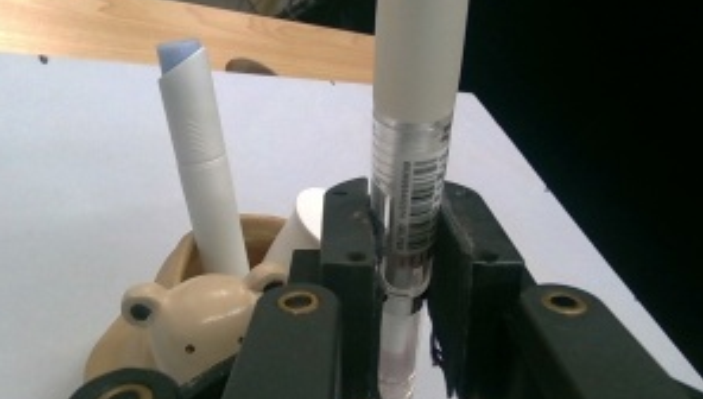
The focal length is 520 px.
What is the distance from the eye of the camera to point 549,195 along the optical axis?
0.48 m

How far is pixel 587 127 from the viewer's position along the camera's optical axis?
2.573 ft

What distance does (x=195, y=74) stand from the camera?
0.12 metres

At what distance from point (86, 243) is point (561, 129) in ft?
2.50

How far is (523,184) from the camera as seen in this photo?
0.46m

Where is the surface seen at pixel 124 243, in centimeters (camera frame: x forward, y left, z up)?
(21.9, 9.8, -1.9)

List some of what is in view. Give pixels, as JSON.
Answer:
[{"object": "white pen", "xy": [419, 74]}]

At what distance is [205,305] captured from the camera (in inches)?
4.12

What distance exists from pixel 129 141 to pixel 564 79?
28.65 inches

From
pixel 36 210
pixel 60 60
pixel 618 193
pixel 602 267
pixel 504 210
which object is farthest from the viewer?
pixel 618 193

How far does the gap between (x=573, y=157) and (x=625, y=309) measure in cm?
43.5

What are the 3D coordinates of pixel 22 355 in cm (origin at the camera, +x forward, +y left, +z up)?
(17.2, 11.2, -5.3)

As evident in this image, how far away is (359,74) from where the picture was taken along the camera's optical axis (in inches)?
18.66

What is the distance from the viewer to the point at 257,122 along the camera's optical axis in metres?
0.32

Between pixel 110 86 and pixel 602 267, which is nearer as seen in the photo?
pixel 110 86

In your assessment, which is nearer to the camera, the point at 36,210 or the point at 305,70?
the point at 36,210

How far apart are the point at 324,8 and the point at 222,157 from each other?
4.608 feet

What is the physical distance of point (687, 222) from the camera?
0.68 metres
